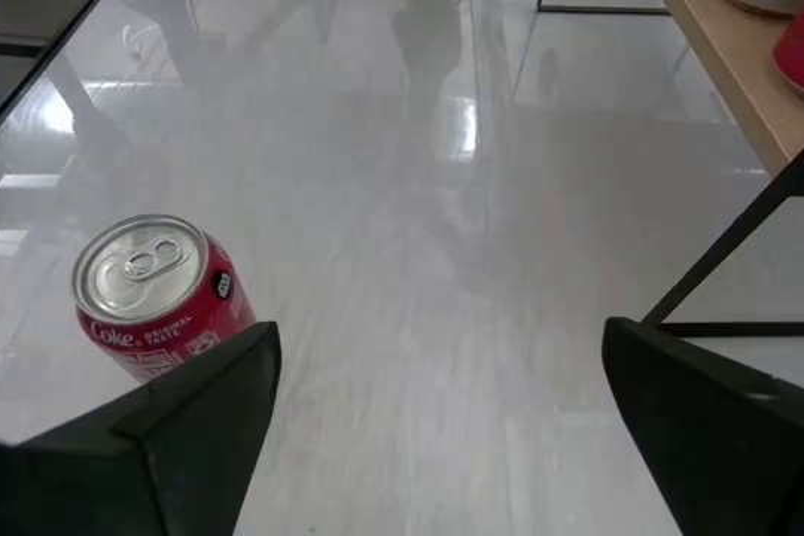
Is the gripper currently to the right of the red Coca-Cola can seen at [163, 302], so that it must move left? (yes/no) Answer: Yes
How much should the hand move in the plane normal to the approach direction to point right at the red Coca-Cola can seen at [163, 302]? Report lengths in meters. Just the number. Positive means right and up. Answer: -0.103, -0.023
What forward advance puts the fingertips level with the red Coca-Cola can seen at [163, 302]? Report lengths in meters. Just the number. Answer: 0.078
